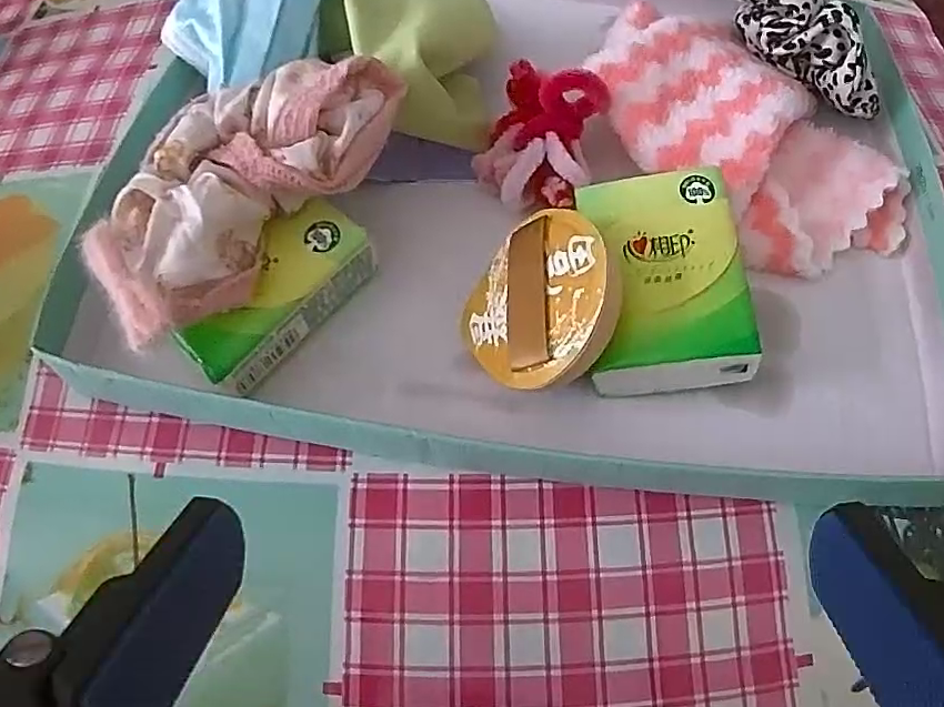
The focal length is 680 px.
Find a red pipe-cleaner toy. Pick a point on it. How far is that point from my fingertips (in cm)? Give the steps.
Where the fingertips would meet: pixel (526, 492), depth ≈ 12.9 cm
Red pipe-cleaner toy: pixel (549, 128), depth ≈ 21.9 cm
Forward = object depth − fingertip depth = 21.9 − 12.9 = 9.0 cm
Right of the fingertips ≈ 0.8 cm
Down from the fingertips ≈ -9.5 cm
Distance = √(forward² + right² + down²) = √(9.0² + 0.8² + (-9.5)²) = 13.1 cm
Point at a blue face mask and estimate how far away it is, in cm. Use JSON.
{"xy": [243, 11], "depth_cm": 21.2}
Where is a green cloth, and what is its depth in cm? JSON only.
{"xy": [421, 33], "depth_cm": 21.1}
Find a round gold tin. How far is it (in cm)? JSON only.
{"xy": [538, 311], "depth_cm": 18.0}
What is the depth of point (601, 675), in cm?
15.9
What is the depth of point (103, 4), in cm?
30.7
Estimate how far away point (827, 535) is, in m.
0.094
